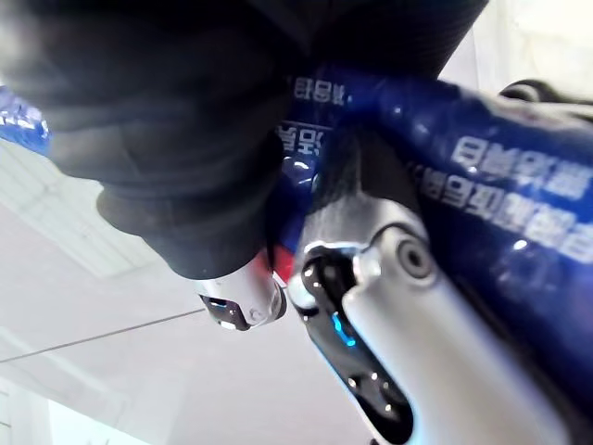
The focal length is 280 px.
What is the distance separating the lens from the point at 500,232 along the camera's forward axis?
0.199 ft

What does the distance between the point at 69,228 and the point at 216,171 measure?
786mm

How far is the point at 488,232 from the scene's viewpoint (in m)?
0.062

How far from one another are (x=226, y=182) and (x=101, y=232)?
734 millimetres

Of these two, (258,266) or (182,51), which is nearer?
(182,51)

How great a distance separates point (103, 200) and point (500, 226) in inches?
3.72

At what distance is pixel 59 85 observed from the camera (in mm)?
43

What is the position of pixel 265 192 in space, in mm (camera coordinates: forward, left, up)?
(74, 6, 11)

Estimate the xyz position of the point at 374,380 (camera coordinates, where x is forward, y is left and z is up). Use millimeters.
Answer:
(53, -16, -28)

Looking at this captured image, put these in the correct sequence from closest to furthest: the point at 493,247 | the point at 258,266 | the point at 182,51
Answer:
the point at 182,51 → the point at 493,247 → the point at 258,266

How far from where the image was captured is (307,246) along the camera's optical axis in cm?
5.7

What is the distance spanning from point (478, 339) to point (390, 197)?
2.9 cm

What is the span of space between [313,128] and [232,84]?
3.9 centimetres

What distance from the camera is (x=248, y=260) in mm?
92

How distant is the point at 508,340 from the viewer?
0.048 metres

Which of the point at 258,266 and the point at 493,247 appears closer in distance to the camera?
the point at 493,247

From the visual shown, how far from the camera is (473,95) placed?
58 millimetres

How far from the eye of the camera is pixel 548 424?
43 mm

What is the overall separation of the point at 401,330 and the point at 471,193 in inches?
1.48

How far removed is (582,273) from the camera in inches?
1.95

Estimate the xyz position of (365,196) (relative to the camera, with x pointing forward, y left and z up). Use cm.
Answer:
(5.6, -1.5, 0.7)

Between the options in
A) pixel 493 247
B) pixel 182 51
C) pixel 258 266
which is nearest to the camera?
pixel 182 51
